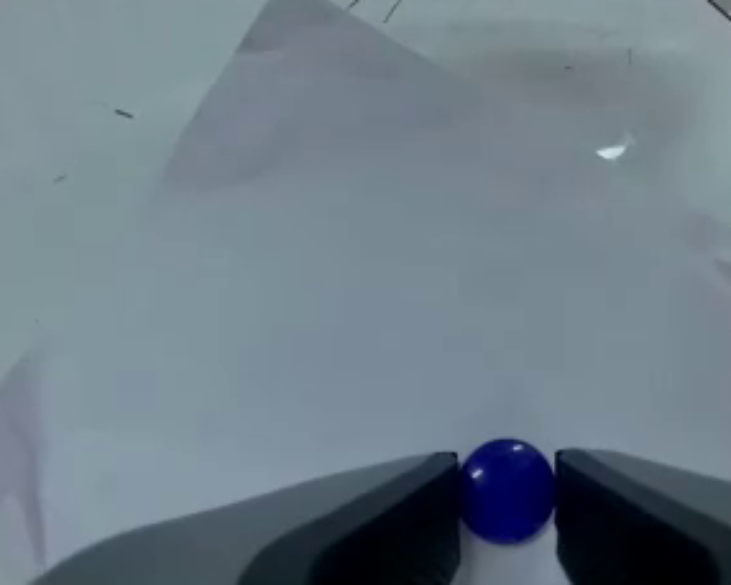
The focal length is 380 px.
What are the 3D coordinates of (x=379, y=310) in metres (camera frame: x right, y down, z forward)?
(0.004, 0.005, 0.114)

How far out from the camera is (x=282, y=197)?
0.129m

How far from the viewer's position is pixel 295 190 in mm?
130

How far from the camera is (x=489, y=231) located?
127mm

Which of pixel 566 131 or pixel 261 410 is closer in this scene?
pixel 261 410

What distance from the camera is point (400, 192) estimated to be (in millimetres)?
132

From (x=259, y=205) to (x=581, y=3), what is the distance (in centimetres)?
29.8

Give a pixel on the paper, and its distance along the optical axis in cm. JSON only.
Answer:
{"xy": [359, 118], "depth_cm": 14.6}

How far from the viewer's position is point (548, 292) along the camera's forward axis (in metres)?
0.118

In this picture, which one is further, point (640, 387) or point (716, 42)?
point (716, 42)

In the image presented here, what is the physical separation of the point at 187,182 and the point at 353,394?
8.8 cm

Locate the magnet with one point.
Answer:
[507,491]

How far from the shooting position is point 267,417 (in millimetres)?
102

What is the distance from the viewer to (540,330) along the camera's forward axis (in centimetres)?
11.3

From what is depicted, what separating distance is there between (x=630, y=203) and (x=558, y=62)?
0.342 ft

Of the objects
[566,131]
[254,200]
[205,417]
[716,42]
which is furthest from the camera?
[716,42]

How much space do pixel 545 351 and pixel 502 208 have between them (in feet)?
0.180

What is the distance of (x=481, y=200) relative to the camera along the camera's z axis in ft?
0.435

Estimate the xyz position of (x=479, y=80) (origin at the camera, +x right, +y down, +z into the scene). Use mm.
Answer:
(50, -103, 164)
